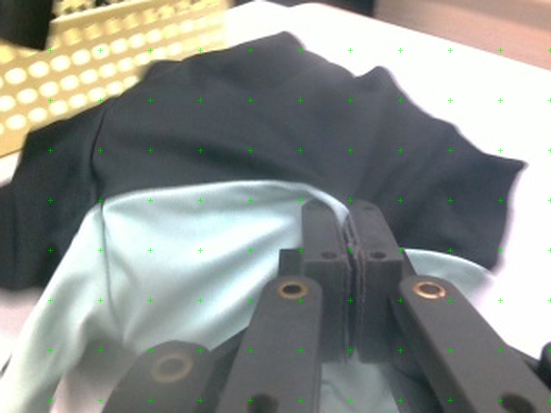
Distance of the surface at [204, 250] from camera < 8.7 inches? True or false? True
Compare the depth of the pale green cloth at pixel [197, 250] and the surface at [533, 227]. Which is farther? The surface at [533, 227]
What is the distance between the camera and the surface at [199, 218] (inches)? 5.7 inches
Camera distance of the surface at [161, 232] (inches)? 5.6 inches
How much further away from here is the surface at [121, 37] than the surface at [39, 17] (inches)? 6.9 inches
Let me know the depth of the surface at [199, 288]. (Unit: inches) 5.4 inches
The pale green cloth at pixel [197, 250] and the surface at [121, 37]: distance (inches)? 9.6 inches
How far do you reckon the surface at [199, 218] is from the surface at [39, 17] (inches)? 3.4 inches
